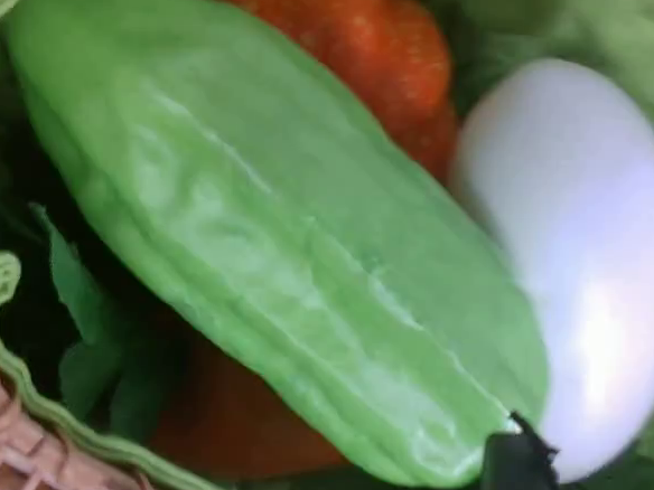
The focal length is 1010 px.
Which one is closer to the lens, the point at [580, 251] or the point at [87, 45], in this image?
The point at [87, 45].
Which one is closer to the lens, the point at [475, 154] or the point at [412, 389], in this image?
The point at [412, 389].
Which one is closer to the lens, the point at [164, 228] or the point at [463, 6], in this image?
The point at [164, 228].
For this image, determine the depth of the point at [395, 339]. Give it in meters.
It's 0.193 m away.
